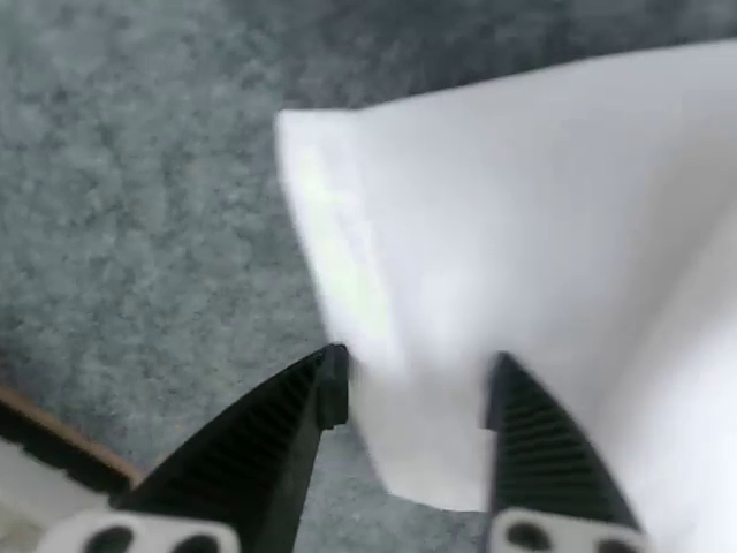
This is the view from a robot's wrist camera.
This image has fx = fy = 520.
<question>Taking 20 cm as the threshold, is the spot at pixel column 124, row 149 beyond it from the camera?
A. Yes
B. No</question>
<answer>B.</answer>
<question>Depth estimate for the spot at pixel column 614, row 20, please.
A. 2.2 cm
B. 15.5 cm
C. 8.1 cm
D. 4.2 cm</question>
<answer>C.</answer>
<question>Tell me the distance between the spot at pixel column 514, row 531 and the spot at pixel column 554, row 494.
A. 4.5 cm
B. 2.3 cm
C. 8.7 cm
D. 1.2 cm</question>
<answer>D.</answer>
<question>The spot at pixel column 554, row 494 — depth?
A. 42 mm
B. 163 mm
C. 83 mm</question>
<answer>C.</answer>
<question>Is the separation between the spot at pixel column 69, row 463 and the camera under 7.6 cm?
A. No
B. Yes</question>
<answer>A.</answer>
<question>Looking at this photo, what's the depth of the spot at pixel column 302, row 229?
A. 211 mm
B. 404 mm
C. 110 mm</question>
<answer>C.</answer>
